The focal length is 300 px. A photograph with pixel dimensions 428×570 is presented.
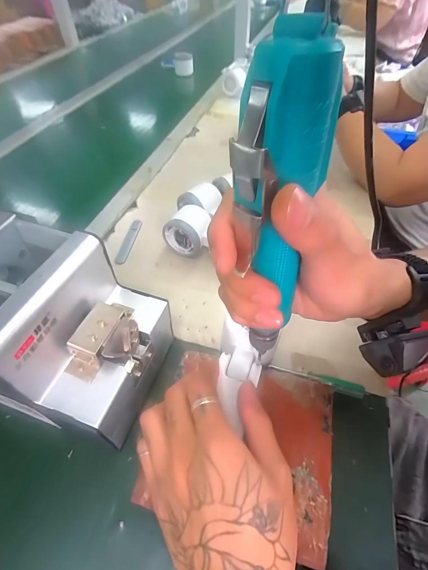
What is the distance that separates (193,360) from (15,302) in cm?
15.8

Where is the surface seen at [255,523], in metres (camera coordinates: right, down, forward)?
(0.023, 0.135, 0.168)

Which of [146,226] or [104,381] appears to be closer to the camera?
[104,381]

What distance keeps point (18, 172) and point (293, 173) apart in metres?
1.255

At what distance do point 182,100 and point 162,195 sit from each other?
72.1 cm

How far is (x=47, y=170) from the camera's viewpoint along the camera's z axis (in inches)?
43.76

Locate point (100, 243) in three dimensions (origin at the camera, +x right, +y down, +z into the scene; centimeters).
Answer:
(-9.7, -3.5, 25.3)

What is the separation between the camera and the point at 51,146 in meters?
1.064

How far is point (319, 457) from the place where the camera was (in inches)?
9.39

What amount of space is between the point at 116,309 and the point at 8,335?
8.1cm

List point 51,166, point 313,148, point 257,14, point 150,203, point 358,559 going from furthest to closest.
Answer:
point 257,14, point 51,166, point 150,203, point 358,559, point 313,148

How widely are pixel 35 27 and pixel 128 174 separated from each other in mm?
665

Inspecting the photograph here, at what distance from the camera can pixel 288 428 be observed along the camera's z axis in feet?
0.828

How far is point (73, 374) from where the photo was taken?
0.239m

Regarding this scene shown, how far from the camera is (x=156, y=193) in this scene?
0.522 m

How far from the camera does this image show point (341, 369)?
1.070 ft

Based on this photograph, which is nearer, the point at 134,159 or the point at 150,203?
the point at 150,203

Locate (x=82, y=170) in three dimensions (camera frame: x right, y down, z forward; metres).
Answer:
(-0.513, -0.448, 1.160)

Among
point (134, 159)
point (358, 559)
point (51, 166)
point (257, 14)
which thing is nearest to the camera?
point (358, 559)

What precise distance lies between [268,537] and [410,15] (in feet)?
5.738

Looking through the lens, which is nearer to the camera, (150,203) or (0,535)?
(0,535)

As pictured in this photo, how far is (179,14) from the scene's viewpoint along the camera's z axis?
1.675m

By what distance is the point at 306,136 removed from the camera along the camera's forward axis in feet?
0.389
